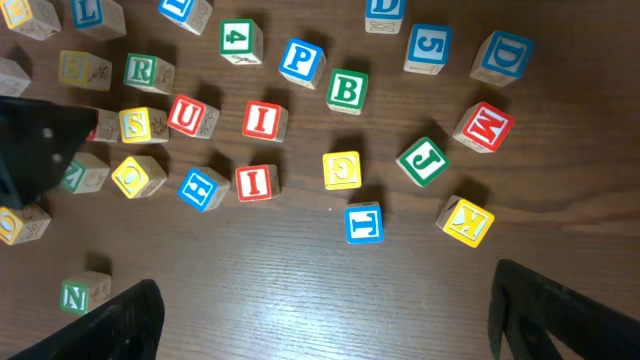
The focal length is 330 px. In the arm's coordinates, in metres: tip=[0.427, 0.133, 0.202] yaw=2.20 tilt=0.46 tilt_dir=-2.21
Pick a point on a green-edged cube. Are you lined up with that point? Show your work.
Green-edged cube: pixel (350, 81)
Where the gripper would land: (349, 222)
Error right in the picture ≈ 0.002 m
Error up in the picture ≈ 0.116 m
Picture right, in the arm's axes = (cos(yaw), sin(yaw)) = (cos(2.20), sin(2.20)) = (-0.589, 0.808)
Picture up, in the arm's axes = (-sin(yaw), cos(yaw)) = (-0.808, -0.589)
Move = error right × picture right + error up × picture up = 0.002 × (-0.589, 0.808) + 0.116 × (-0.808, -0.589) = (-0.095, -0.067) m
Goal = tip + move = (0.427, 0.133) + (-0.095, -0.067) = (0.332, 0.066) m
Distance to move = √((-0.095)² + (-0.067)²) = 0.116 m
Lined up (within 0.02 m)? 0.116 ≥ 0.02, so no
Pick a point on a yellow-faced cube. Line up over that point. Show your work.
Yellow-faced cube: pixel (341, 163)
Where the gripper would land: (349, 222)
Error right in the picture ≈ -0.006 m
Error up in the picture ≈ 0.049 m
Picture right, in the arm's axes = (cos(yaw), sin(yaw)) = (cos(2.20), sin(2.20)) = (-0.589, 0.808)
Picture up, in the arm's axes = (-sin(yaw), cos(yaw)) = (-0.808, -0.589)
Move = error right × picture right + error up × picture up = -0.006 × (-0.589, 0.808) + 0.049 × (-0.808, -0.589) = (-0.036, -0.034) m
Goal = tip + move = (0.427, 0.133) + (-0.036, -0.034) = (0.391, 0.099) m
Distance to move = √((-0.036)² + (-0.034)²) = 0.050 m
Lined up before moving (within 0.02 m)? 0.050 ≥ 0.02, so no
